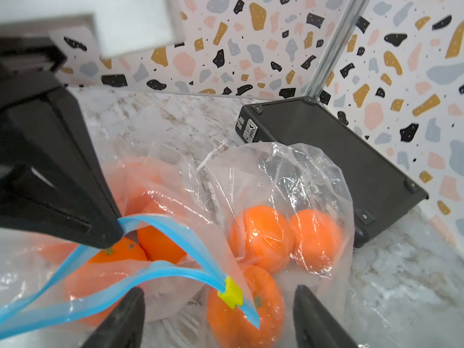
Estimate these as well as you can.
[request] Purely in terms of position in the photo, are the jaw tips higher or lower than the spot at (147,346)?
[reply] higher
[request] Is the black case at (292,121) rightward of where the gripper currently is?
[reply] yes
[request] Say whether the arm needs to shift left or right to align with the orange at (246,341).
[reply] right
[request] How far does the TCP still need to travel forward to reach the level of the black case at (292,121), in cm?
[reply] 38.7
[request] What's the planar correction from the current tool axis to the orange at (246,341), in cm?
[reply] right by 2.3, then down by 13.2
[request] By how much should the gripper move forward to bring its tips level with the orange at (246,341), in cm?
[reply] 5.7
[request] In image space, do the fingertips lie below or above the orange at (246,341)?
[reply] above
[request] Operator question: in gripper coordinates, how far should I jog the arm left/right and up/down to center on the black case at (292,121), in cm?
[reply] right by 14.0, then down by 4.5
